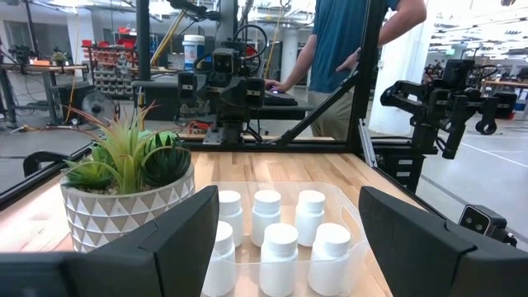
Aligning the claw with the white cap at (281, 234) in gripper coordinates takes 0.6 cm to the right and 13.3 cm down.
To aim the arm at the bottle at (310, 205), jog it 5.1 cm to the right and 14.3 cm down.
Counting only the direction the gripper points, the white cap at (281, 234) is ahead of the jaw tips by 15.0 cm.
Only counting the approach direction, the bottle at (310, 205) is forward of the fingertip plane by 22.8 cm.
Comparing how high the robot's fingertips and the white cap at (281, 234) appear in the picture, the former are higher.
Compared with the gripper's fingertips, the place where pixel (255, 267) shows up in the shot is lower.
